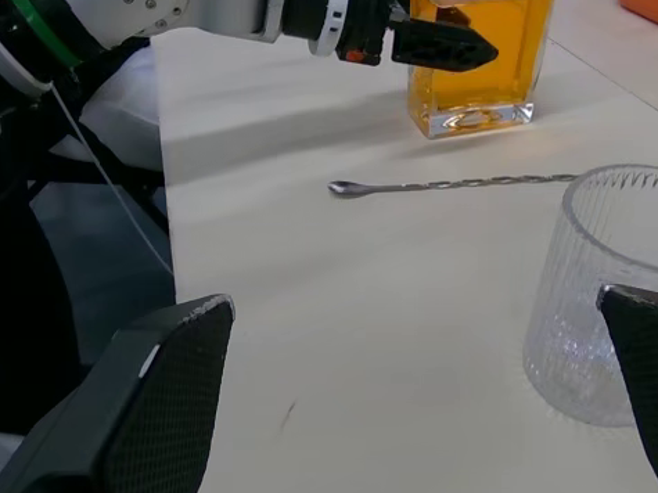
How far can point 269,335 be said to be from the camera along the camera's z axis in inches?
11.01

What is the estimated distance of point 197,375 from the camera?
0.271 feet

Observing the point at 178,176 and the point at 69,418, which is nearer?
the point at 69,418

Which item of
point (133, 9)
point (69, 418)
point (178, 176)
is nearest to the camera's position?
point (69, 418)

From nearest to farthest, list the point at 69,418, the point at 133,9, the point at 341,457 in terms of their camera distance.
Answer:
the point at 69,418 → the point at 341,457 → the point at 133,9

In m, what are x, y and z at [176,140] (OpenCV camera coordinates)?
(-0.115, -0.081, 0.426)

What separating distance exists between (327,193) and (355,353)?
134 millimetres

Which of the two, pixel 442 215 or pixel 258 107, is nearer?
pixel 442 215

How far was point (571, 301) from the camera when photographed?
204 millimetres

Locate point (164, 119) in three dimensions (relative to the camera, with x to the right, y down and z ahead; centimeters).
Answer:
(-13.2, -10.2, 45.2)

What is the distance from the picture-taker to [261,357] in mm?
269

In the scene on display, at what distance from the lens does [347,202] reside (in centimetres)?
35.9

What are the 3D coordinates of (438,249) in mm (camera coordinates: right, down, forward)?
(65, 2, 320)

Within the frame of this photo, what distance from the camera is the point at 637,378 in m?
0.09

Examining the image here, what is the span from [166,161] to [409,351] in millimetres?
237

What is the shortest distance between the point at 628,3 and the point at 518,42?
0.33 m

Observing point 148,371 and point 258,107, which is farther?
point 258,107

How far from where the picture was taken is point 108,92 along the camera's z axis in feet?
3.31

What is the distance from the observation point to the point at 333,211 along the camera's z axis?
353 mm

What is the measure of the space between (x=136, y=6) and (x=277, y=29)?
3.22 inches

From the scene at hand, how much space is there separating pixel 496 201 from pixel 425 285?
0.304ft

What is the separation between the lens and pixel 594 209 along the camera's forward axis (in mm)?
220

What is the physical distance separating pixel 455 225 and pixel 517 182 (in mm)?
66
